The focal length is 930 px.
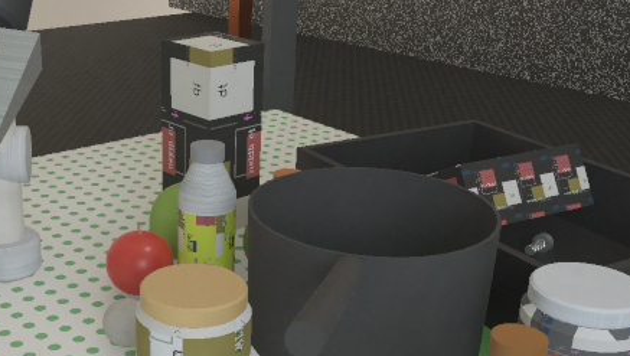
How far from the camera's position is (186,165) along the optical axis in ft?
3.157

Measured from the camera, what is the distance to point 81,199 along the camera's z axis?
3.453 feet

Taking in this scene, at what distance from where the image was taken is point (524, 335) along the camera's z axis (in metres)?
0.523

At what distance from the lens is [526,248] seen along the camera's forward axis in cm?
95.5

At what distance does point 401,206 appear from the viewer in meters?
0.852

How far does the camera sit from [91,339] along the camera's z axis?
0.753 m

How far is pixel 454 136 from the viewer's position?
1.148m

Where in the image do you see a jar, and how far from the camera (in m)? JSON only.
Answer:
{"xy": [193, 345], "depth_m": 0.619}

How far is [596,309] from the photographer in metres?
0.616
